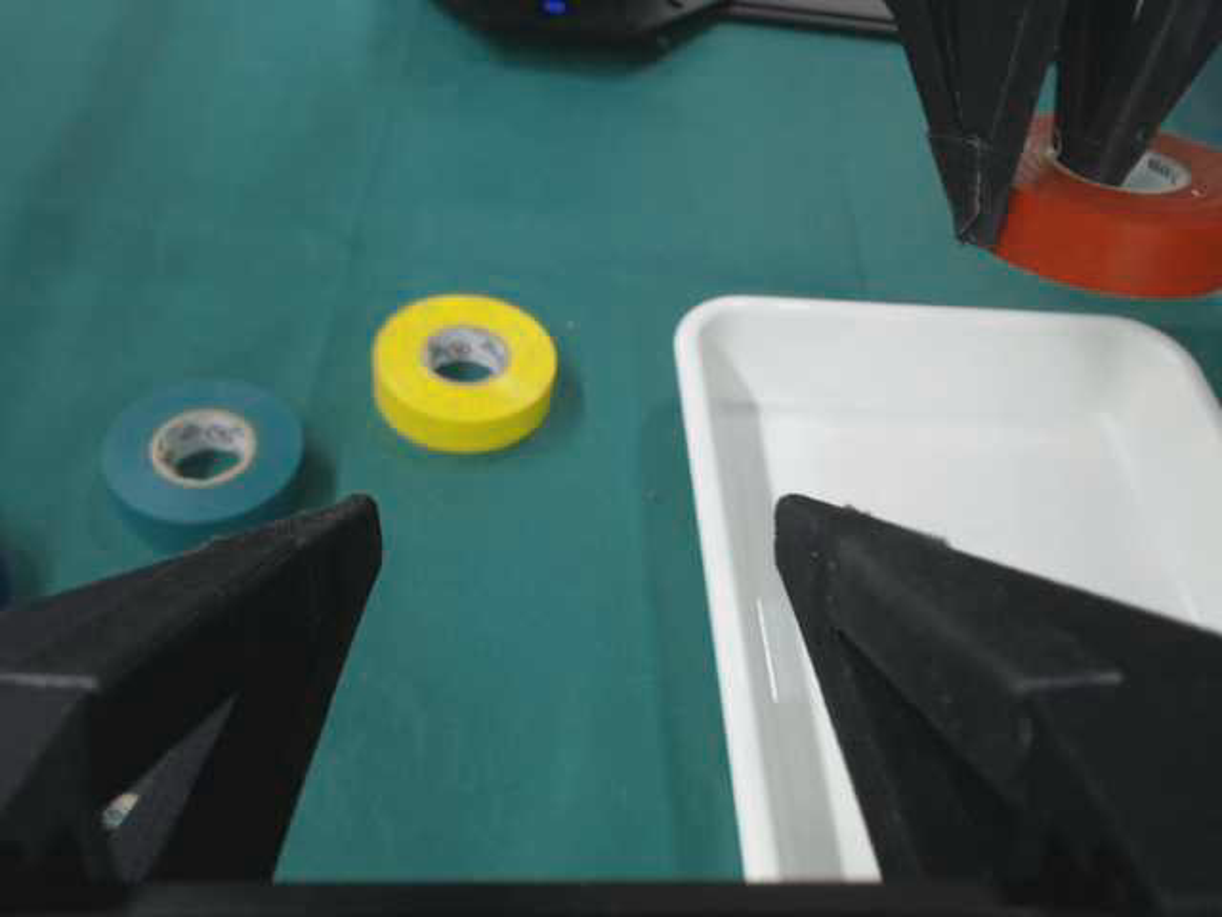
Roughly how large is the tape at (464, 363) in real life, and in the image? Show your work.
True size ≈ 7.1 cm
Opposite edges: (373, 374), (554, 374)
Apparent size = 554 − 373 = 181 px
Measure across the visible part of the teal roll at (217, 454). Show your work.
True size ≈ 7.0 cm
Opposite edges: (111, 492), (300, 425)
Apparent size = √((300 − 111)² + (492 − 425)²) = 201 px
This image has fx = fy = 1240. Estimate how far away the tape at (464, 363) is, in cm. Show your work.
Distance from the camera = focal length × true size / apparent size = 1240 × 7.1 / 181 = 48.6 cm
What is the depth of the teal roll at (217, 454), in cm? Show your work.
Distance from the camera = focal length × true size / apparent size = 1240 × 7.0 / 201 = 43.2 cm
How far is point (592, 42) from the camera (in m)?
0.70
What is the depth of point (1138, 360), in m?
0.52
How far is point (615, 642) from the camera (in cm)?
43.3
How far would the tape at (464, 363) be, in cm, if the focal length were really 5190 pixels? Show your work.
Distance from the camera = focal length × true size / apparent size = 5190 × 7.1 / 181 = 203.6 cm
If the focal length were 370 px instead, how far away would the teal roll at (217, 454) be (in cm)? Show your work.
Distance from the camera = focal length × true size / apparent size = 370 × 7.0 / 201 = 12.9 cm
